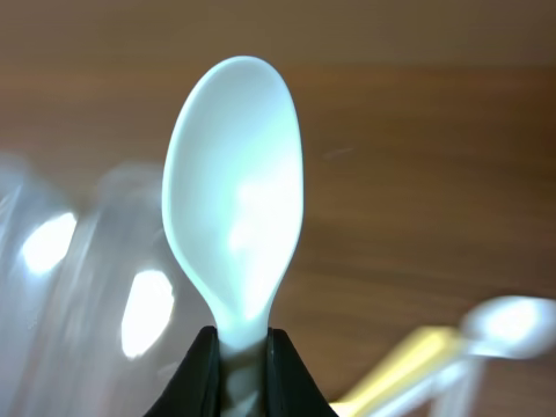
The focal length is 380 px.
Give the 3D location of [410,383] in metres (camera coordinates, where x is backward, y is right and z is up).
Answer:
(-0.321, 0.109, -0.145)

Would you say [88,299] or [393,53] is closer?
[88,299]

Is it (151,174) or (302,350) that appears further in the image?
(151,174)

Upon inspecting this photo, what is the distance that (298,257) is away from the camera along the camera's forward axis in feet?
1.20

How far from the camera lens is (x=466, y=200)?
0.37 meters

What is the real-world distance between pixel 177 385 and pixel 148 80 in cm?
46.0

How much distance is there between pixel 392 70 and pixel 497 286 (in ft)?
0.80

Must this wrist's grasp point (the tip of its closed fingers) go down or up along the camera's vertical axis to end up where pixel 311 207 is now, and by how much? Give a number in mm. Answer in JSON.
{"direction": "up", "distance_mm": 35}

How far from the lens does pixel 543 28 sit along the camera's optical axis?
0.36m

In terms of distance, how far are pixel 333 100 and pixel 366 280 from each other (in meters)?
0.20

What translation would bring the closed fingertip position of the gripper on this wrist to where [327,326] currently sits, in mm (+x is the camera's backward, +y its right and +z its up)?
(-247, 53, -71)

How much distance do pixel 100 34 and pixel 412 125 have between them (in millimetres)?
363

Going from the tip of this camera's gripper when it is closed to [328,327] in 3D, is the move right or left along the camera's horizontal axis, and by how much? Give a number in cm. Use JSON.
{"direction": "right", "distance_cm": 5.3}

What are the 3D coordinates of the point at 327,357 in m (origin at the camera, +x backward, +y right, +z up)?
(-0.332, 0.042, -0.130)

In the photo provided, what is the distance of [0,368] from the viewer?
34.9 centimetres

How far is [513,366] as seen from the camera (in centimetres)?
32.1

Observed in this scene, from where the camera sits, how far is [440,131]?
39.7 centimetres

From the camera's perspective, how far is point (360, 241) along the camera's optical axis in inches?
14.38

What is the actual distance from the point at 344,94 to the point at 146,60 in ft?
0.80

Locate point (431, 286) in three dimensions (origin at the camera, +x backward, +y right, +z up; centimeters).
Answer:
(-34.6, 13.5, -6.9)

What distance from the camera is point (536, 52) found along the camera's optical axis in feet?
1.28

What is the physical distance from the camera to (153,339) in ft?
1.14

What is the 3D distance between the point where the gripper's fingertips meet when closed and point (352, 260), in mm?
277

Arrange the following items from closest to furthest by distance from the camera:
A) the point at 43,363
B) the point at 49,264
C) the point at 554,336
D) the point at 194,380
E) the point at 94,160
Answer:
1. the point at 194,380
2. the point at 554,336
3. the point at 43,363
4. the point at 49,264
5. the point at 94,160

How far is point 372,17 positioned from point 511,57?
152 mm

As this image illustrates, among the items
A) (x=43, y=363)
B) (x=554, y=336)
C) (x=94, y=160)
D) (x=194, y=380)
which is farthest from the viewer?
(x=94, y=160)

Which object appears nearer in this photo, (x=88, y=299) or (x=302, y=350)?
(x=302, y=350)
